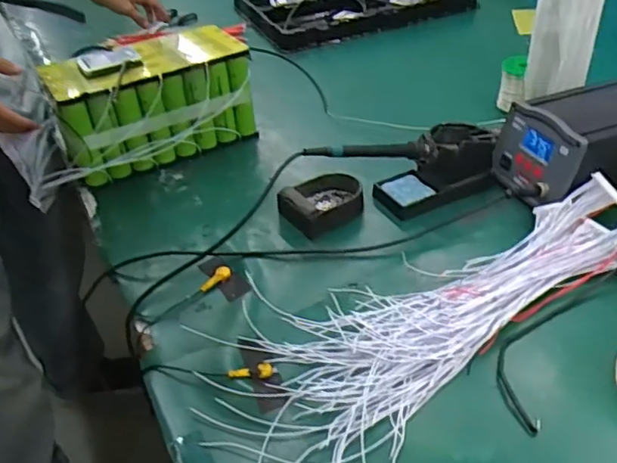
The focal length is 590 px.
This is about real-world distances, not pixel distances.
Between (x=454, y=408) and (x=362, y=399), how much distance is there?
3.23 inches

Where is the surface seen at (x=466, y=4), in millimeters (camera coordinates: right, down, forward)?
(337, -485, 1265)

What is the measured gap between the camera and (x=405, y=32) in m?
1.253

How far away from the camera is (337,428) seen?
50.1 cm

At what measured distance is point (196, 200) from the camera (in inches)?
31.69

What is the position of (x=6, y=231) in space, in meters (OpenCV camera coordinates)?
(-0.524, 0.001, 1.026)

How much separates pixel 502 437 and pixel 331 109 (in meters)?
0.673

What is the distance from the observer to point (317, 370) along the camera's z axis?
55.6 cm

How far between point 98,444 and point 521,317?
0.965 metres

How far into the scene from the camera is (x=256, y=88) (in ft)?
3.540

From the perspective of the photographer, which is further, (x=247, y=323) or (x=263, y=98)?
(x=263, y=98)

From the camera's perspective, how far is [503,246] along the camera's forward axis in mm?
692

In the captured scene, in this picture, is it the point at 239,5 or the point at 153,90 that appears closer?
the point at 153,90

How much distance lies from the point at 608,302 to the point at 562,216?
0.370 feet

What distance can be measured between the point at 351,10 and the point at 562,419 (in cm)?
99.9

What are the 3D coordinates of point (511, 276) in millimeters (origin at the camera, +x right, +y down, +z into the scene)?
(211, 47, 615)

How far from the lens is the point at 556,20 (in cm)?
70.5

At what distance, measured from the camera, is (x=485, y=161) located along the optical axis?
760mm

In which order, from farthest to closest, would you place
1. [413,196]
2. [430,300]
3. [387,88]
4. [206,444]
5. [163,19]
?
[163,19] → [387,88] → [413,196] → [430,300] → [206,444]

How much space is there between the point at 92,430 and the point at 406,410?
907 mm

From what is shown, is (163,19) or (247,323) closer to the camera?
(247,323)

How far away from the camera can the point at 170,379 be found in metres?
0.564

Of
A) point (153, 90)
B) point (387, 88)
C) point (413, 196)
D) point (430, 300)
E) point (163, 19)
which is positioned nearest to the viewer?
point (430, 300)
